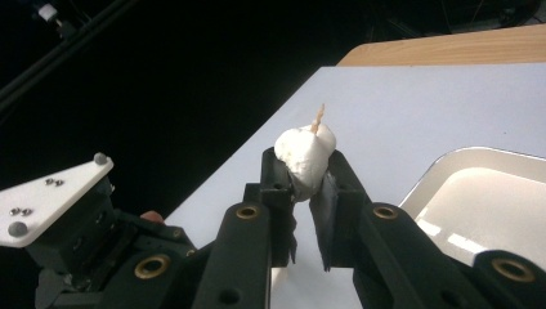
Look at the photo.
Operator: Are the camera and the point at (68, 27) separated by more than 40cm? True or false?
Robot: true
